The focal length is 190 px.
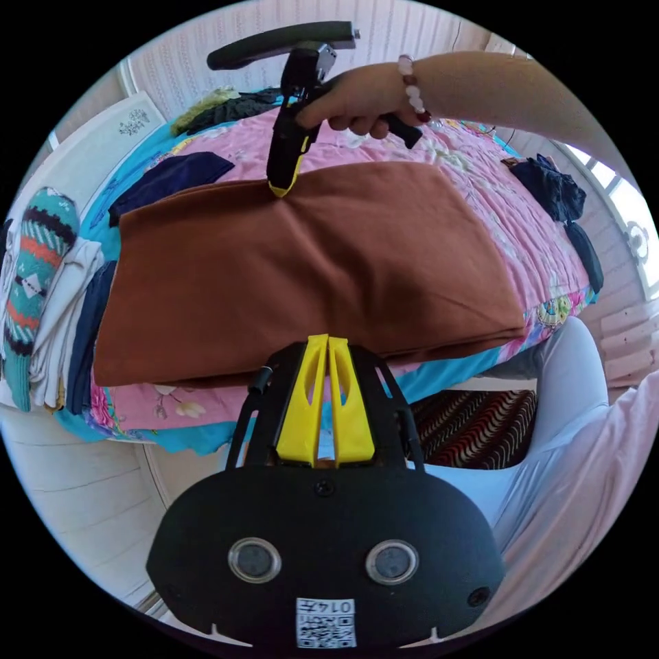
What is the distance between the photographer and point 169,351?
0.162 meters

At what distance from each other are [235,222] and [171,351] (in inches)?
6.26

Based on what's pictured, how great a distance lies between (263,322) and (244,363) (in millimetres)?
44

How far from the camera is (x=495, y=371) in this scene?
0.533 metres

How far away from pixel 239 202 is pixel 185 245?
8.2 cm

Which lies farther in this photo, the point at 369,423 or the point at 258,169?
the point at 258,169

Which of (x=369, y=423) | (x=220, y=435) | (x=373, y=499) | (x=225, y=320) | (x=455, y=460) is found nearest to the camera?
(x=373, y=499)

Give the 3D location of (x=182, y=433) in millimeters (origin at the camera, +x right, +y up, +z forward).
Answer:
(-217, -143, 212)

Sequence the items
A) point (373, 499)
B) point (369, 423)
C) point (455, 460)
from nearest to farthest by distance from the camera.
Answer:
1. point (373, 499)
2. point (369, 423)
3. point (455, 460)

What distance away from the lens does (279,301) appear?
0.181 meters

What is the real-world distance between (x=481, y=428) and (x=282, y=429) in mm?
486

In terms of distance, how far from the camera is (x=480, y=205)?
0.938 ft

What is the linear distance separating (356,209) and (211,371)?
240mm

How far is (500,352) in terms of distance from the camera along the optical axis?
0.280 metres

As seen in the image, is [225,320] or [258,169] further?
[258,169]

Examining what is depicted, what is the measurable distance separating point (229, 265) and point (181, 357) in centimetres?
10.9

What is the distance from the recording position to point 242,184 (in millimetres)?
182

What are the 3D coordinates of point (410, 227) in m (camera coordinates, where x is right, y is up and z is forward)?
(0.095, 0.130, 0.200)

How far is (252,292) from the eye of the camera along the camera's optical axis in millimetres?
178

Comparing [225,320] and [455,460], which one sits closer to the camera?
[225,320]

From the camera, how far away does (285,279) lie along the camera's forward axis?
18.3 centimetres

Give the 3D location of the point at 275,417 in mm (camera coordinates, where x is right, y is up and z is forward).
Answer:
(-22, -33, 71)

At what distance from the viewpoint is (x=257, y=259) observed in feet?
0.588
